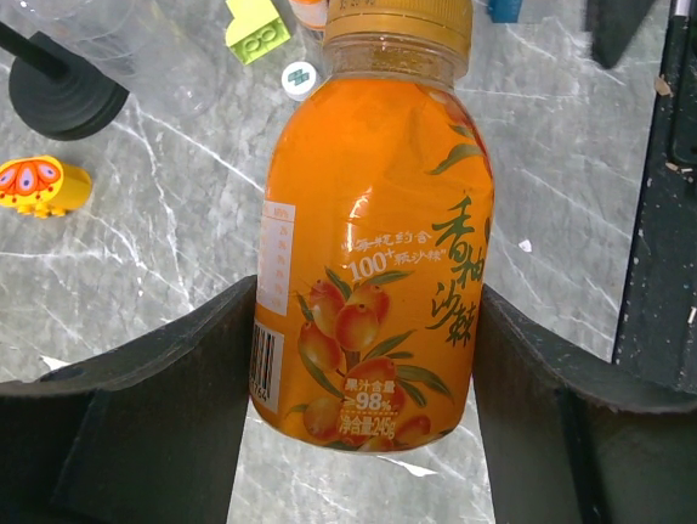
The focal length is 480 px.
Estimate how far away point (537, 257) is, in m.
0.348
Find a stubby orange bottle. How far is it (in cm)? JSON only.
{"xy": [370, 244], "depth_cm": 10.5}
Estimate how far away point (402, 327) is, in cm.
10.8
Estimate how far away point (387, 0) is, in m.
0.112
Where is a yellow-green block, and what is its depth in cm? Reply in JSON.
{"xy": [256, 23], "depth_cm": 37.3}
